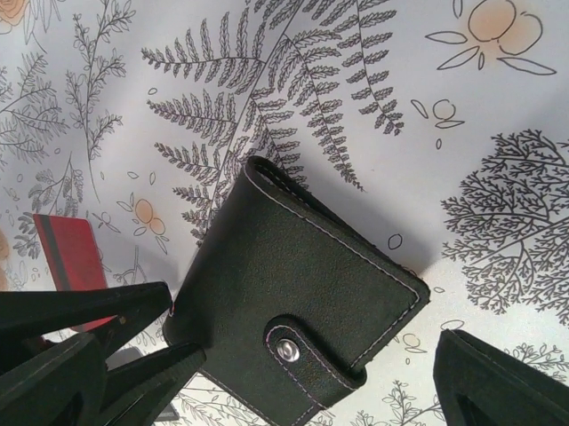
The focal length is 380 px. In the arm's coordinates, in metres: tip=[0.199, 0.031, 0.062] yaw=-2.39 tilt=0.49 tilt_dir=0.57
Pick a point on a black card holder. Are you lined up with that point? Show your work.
Black card holder: at (296, 301)
Going straight down, the gripper lands at: (331, 278)
Error right in the picture ~ -0.012 m
Error up in the picture ~ -0.012 m
Picture right, in the arm's axes = (cos(yaw), sin(yaw)) = (cos(-2.39), sin(-2.39)) = (-0.731, -0.683)
Picture up, in the arm's axes = (-sin(yaw), cos(yaw)) = (0.683, -0.731)
Move = error right * picture right + error up * picture up = -0.012 * (-0.731, -0.683) + (-0.012) * (0.683, -0.731) = (0.001, 0.017) m
Goal = tip + move = (0.199, 0.031) + (0.001, 0.017) = (0.200, 0.048) m
Distance to move = sqrt(0.001**2 + 0.017**2) = 0.017 m
Lined up (within 0.02 m)? 0.017 < 0.02, so yes
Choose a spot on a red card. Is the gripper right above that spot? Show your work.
Red card: at (68, 244)
Going straight down, the gripper lands at: (331, 278)
Error right in the picture ~ -0.167 m
Error up in the picture ~ -0.027 m, ignoring height (the point only appears above the landing spot because of the viewpoint)
Picture right, in the arm's axes = (cos(yaw), sin(yaw)) = (cos(-2.39), sin(-2.39)) = (-0.731, -0.683)
Picture up, in the arm's axes = (-sin(yaw), cos(yaw)) = (0.683, -0.731)
Move = error right * picture right + error up * picture up = -0.167 * (-0.731, -0.683) + (-0.027) * (0.683, -0.731) = (0.104, 0.134) m
Goal = tip + move = (0.199, 0.031) + (0.104, 0.134) = (0.303, 0.165) m
Distance to move = sqrt(0.104**2 + 0.134**2) = 0.170 m
Lined up (within 0.02 m)? 0.170 >= 0.02, so no
